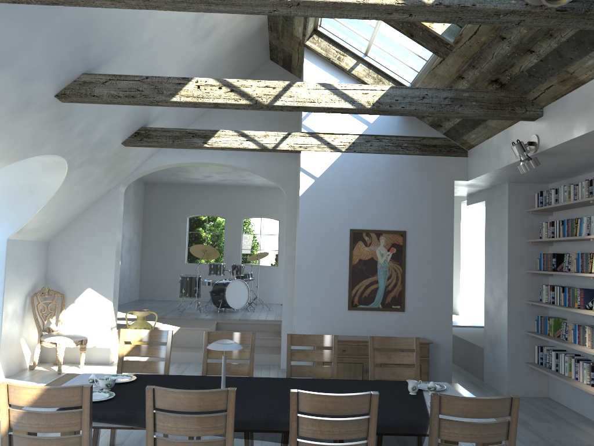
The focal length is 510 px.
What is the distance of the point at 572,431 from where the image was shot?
5290 mm

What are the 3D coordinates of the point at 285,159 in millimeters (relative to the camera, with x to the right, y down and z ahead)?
(-176, -982, 8024)

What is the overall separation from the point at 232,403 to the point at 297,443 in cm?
41

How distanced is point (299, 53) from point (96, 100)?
3253 mm

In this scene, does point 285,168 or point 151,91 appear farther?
point 285,168

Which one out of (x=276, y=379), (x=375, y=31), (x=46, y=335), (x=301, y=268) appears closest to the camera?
(x=276, y=379)

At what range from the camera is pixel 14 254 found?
6.84 metres

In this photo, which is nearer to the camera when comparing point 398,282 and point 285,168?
point 398,282

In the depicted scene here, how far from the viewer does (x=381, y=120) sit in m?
6.81

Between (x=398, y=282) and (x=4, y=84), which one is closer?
(x=4, y=84)

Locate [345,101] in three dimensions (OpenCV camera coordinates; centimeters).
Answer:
(45, -114, 481)

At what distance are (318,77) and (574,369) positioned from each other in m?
4.68

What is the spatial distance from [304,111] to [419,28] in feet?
4.34

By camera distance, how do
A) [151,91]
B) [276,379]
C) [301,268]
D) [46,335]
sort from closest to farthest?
1. [276,379]
2. [151,91]
3. [301,268]
4. [46,335]

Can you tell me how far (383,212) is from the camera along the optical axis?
265 inches

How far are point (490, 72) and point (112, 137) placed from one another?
440 cm

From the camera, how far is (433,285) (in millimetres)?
6688

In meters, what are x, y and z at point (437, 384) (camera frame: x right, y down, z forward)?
(1.08, 1.24, 3.94)

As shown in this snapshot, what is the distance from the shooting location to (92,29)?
170 inches

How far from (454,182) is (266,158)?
287cm

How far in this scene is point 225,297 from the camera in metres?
10.5

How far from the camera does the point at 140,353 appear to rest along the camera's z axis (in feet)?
15.1

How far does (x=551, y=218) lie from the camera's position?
6.71 m
